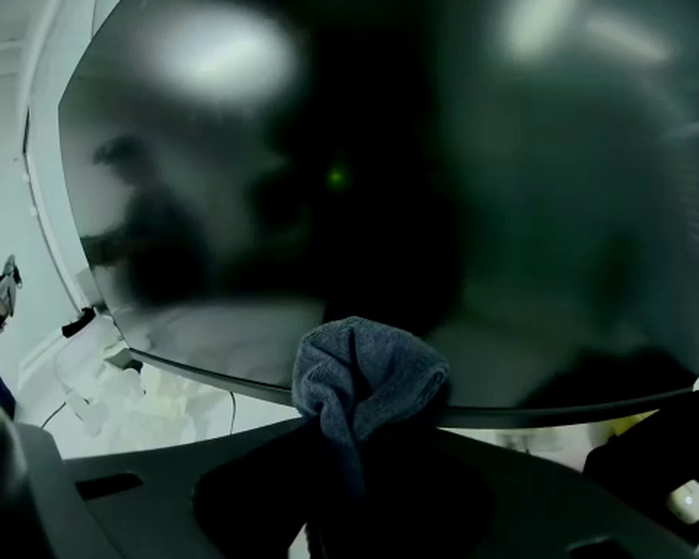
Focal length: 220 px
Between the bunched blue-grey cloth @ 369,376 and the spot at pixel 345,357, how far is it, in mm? Around 15 millimetres.
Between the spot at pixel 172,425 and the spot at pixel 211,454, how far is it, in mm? Around 321 millimetres.
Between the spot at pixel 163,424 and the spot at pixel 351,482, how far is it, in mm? Around 354 millimetres.
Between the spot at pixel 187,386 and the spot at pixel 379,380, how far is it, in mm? Around 318 millimetres.
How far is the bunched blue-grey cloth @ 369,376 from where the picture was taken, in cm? Around 9.9 centimetres.
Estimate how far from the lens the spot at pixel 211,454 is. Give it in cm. Around 5.4 centimetres.
